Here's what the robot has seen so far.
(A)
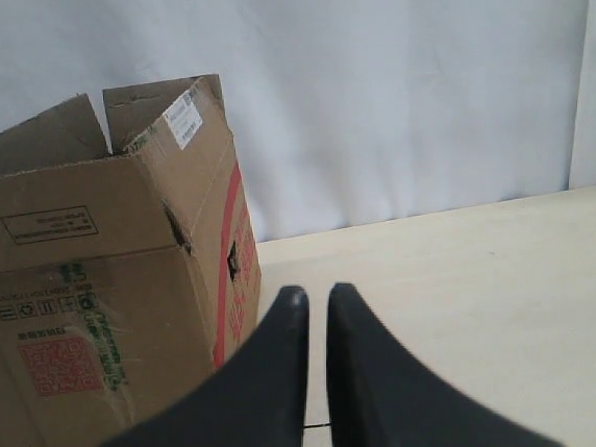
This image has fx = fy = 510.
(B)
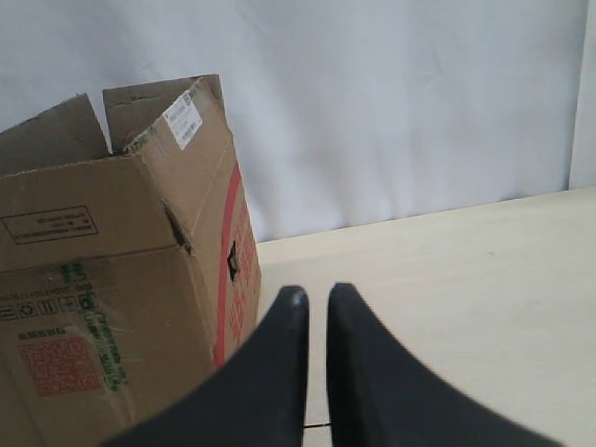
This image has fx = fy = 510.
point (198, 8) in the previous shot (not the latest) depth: 623mm.
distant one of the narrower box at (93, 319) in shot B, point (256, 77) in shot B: Point (256, 77) in shot B.
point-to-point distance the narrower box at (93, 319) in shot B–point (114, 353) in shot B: 31mm.
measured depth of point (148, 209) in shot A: 309mm.
